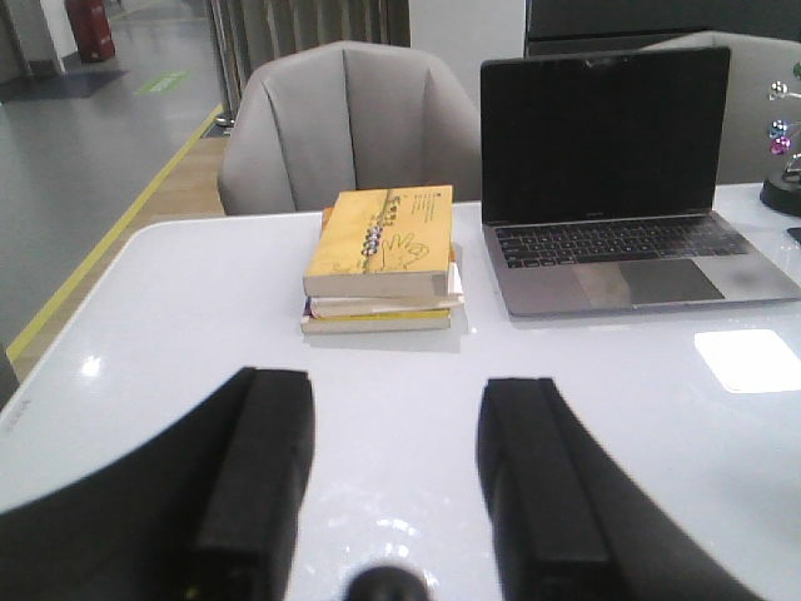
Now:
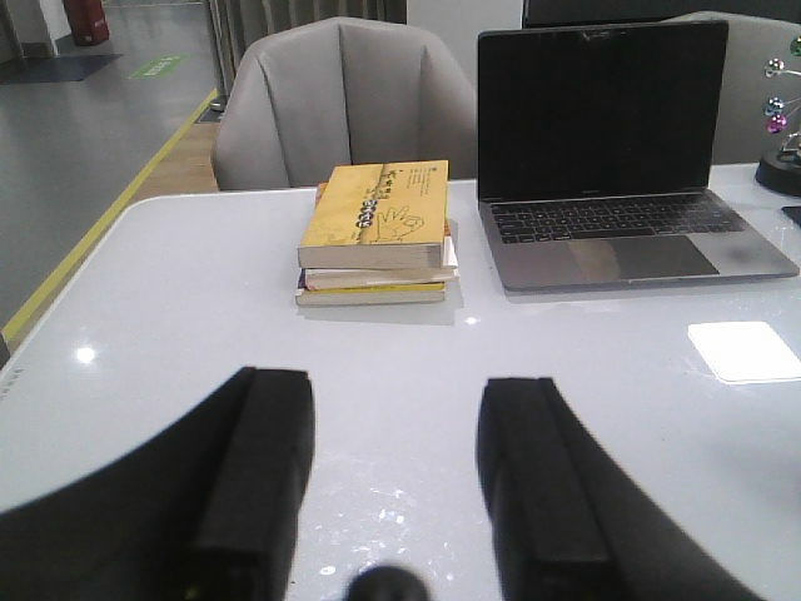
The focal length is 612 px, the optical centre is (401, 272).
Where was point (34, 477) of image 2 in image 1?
hidden
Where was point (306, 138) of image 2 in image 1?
[311, 160]
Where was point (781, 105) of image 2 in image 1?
[785, 128]
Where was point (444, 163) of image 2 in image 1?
[449, 188]
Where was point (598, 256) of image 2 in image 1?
[604, 280]
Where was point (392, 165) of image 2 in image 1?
[396, 191]
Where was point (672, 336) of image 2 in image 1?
[679, 362]
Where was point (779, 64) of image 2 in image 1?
[782, 87]
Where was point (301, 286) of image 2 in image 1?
[306, 313]
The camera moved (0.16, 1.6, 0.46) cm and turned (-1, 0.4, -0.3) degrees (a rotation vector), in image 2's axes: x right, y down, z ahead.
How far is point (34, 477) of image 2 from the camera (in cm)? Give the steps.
In image 1: hidden, so can't triangulate
Estimated depth ~ 45.5 cm
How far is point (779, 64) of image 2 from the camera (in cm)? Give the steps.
In image 1: (782, 87)
Lens distortion: small
With the camera's turn undone = (782, 87) rotated by (1, -0.4, 0.3) degrees = (779, 78)
Parallax in y = 78 - 64 = 14 px
Pixels from centre = 78 - 272 = -194 px
Depth = (focal length * move down - pixels from centre * move ahead) / parallax = (612 * 1.6 - (-194) * 0.46) / 14 = (979.2 - (-89.24)) / 14 = 1068.44 / 14 = 76.3 cm
